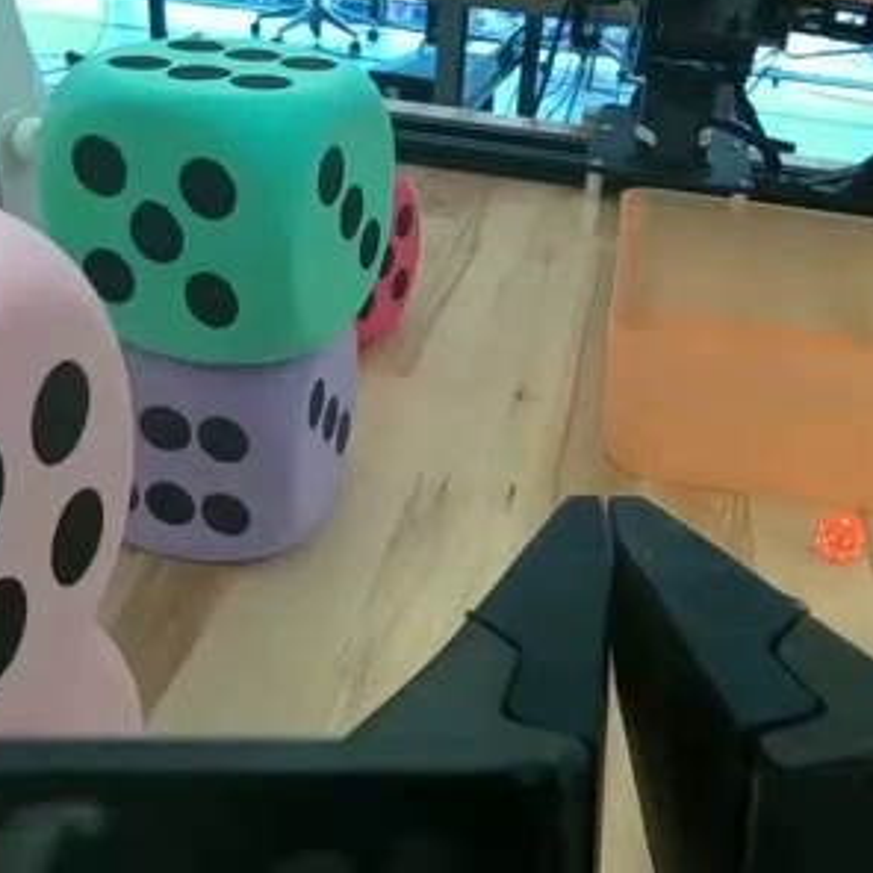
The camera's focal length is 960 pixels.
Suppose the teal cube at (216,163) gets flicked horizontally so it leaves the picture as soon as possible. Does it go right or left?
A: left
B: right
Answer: A
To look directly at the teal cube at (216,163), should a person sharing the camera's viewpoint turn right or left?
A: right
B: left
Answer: B
